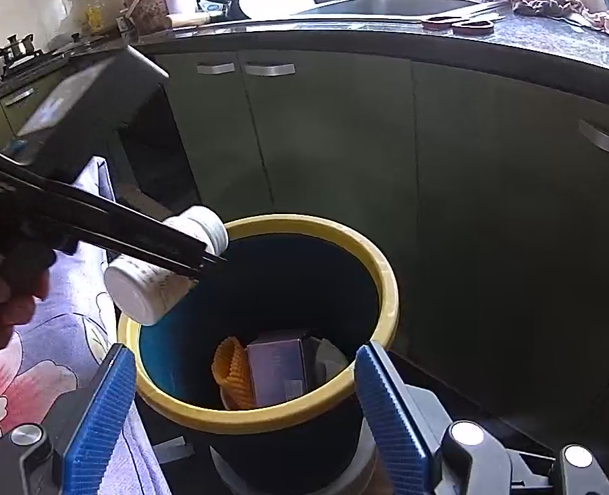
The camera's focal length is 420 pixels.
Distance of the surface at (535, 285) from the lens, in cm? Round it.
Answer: 56
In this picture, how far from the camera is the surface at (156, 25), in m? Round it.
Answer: 1.07
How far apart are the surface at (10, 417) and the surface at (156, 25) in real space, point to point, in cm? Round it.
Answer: 120
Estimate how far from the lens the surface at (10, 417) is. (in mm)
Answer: 202
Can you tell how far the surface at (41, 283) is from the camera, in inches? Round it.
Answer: 7
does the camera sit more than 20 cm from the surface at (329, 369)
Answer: yes
